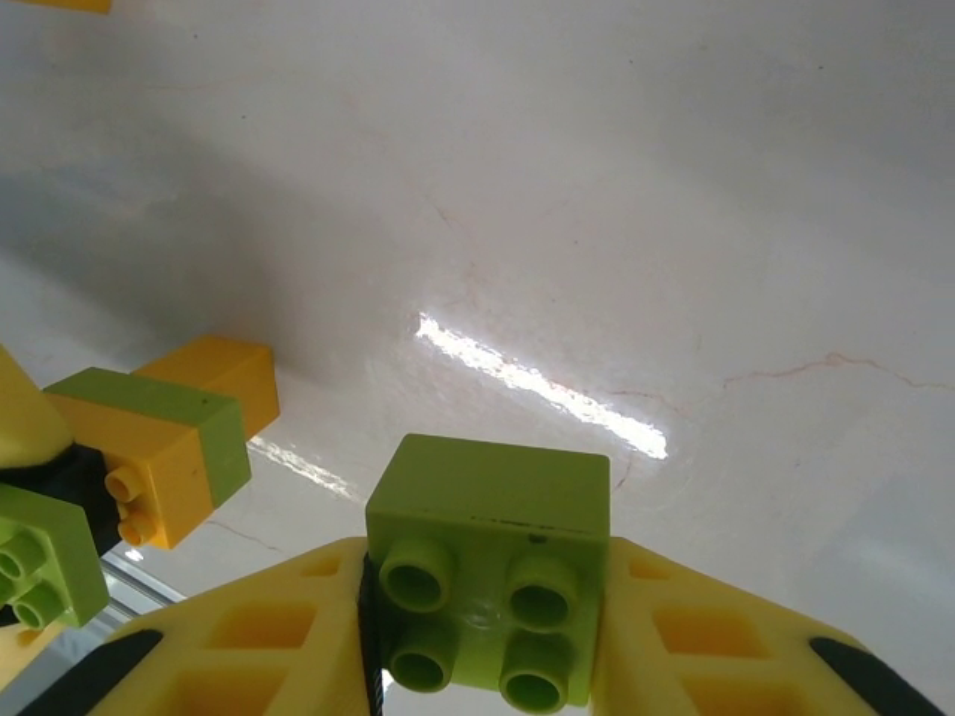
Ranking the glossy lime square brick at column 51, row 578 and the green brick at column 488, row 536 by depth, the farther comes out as the glossy lime square brick.
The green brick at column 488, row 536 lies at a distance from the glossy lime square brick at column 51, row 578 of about 12.3 cm.
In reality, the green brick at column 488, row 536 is 3.1 cm wide.
